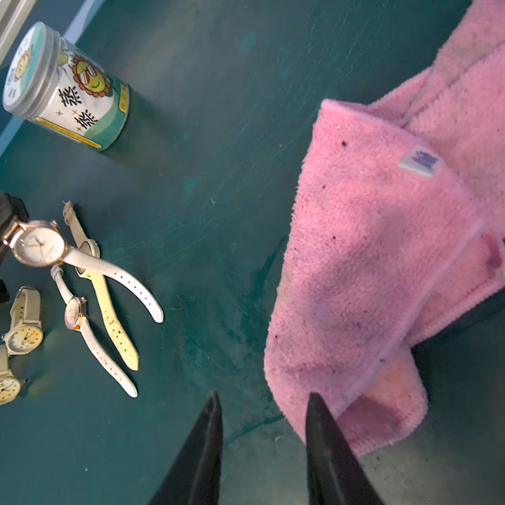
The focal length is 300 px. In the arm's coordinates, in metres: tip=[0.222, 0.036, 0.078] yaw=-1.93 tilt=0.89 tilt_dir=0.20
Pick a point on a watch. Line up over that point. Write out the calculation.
Watch: pixel (50, 250)
Going straight down, the gripper lands at: (307, 397)
Error right in the picture ≈ -0.160 m
Error up in the picture ≈ 0.071 m
Picture right, in the arm's axes = (cos(yaw), sin(yaw)) = (cos(-1.93), sin(-1.93)) = (-0.352, -0.936)
Picture up, in the arm's axes = (-sin(yaw), cos(yaw)) = (0.936, -0.352)
Move = error right × picture right + error up × picture up = -0.160 × (-0.352, -0.936) + 0.071 × (0.936, -0.352) = (0.123, 0.125) m
New position = tip + move = (0.222, 0.036) + (0.123, 0.125) = (0.345, 0.161) m
Length of the move = √(0.123² + 0.125²) = 0.175 m
Already lined up (within 0.02 m)? 0.175 ≥ 0.02, so no
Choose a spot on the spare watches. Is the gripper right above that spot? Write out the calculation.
Spare watches: pixel (22, 336)
Going straight down, the gripper lands at: (307, 397)
Error right in the picture ≈ -0.344 m
Error up in the picture ≈ 0.016 m
Picture right, in the arm's axes = (cos(yaw), sin(yaw)) = (cos(-1.93), sin(-1.93)) = (-0.352, -0.936)
Picture up, in the arm's axes = (-sin(yaw), cos(yaw)) = (0.936, -0.352)
Move = error right × picture right + error up × picture up = -0.344 × (-0.352, -0.936) + 0.016 × (0.936, -0.352) = (0.136, 0.316) m
New position = tip + move = (0.222, 0.036) + (0.136, 0.316) = (0.358, 0.352) m
Length of the move = √(0.136² + 0.316²) = 0.344 m
Lined up (within 0.02 m)? 0.344 ≥ 0.02, so no
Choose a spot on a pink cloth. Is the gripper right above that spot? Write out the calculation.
Pink cloth: pixel (384, 274)
Going straight down, the gripper lands at: (307, 397)
Error right in the picture ≈ 0.032 m
Error up in the picture ≈ 0.048 m
Picture right, in the arm's axes = (cos(yaw), sin(yaw)) = (cos(-1.93), sin(-1.93)) = (-0.352, -0.936)
Picture up, in the arm's axes = (-sin(yaw), cos(yaw)) = (0.936, -0.352)
Move = error right × picture right + error up × picture up = 0.032 × (-0.352, -0.936) + 0.048 × (0.936, -0.352) = (0.034, -0.047) m
New position = tip + move = (0.222, 0.036) + (0.034, -0.047) = (0.256, -0.011) m
Length of the move = √(0.034² + (-0.047)²) = 0.058 m
Lined up (within 0.02 m)? 0.058 ≥ 0.02, so no
